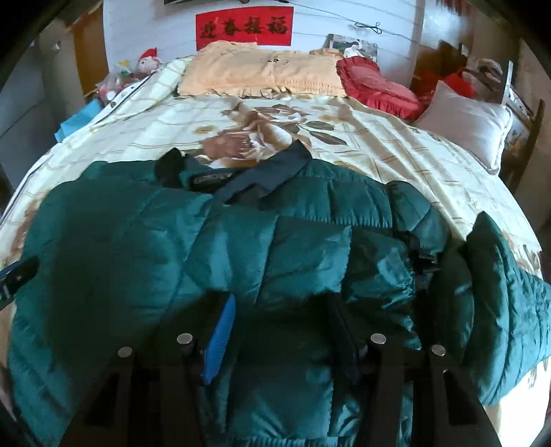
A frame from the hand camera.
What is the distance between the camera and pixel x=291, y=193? 17.1 centimetres
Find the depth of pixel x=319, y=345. 9.2 centimetres
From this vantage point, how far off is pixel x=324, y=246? 11.7 centimetres
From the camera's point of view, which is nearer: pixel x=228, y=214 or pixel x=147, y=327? Pixel x=147, y=327
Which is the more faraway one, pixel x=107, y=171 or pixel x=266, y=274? Pixel x=107, y=171
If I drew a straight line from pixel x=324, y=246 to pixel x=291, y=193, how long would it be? 7.0 centimetres
